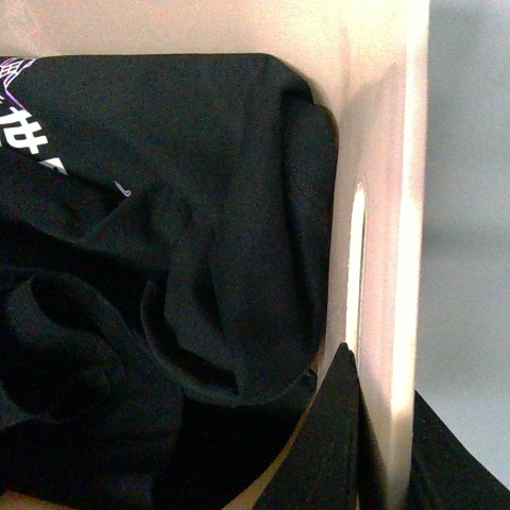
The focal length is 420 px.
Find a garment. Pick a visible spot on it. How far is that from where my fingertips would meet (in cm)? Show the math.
Where the fingertips would meet: pixel (345, 355), depth ≈ 10.0 cm
Garment: pixel (153, 191), depth ≈ 23.7 cm
Ahead = object depth − fingertip depth = 23.7 − 10.0 = 13.7 cm
Right of the fingertips ≈ -9.7 cm
Down from the fingertips ≈ -6.1 cm
Straight-line distance = √(ahead² + right² + down²) = √(13.7² + (-9.7)² + (-6.1)²) = 17.9 cm
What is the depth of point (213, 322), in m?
0.192
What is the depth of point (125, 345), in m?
0.237
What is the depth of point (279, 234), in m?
0.174
